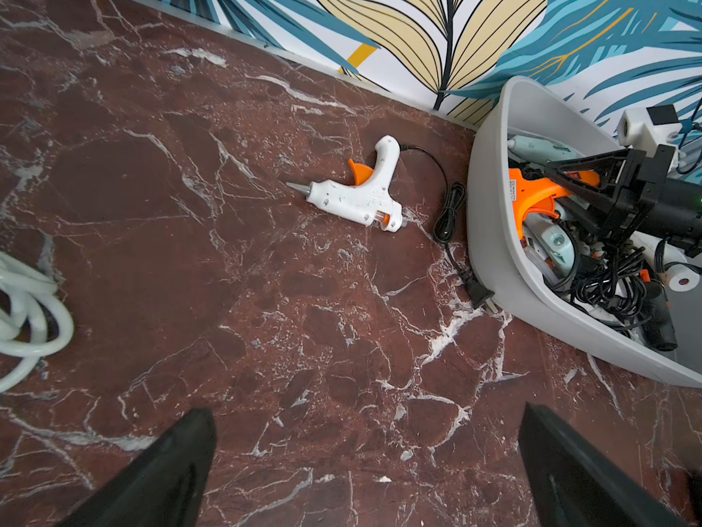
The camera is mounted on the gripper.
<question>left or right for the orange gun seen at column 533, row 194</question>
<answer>For the orange gun seen at column 533, row 194, it's right.</answer>
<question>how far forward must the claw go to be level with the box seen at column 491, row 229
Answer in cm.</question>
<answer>Approximately 25.5 centimeters.</answer>
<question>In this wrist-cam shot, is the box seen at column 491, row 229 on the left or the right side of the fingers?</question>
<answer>The box seen at column 491, row 229? right.</answer>
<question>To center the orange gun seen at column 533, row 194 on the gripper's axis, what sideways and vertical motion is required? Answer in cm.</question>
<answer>It's 19.8 centimeters right and 4.5 centimeters down.</answer>
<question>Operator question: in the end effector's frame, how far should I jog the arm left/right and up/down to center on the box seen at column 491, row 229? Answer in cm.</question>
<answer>Go 13.4 centimeters right and 6.5 centimeters down.</answer>
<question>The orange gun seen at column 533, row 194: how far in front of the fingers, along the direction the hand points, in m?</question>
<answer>0.304 meters in the pointing direction.</answer>
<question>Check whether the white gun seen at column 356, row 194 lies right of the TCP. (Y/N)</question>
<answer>N</answer>
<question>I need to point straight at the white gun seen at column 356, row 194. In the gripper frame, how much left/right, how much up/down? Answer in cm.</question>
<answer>It's 1.1 centimeters left and 2.6 centimeters down.</answer>
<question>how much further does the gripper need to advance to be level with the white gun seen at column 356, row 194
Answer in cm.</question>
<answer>25.2 centimeters forward.</answer>
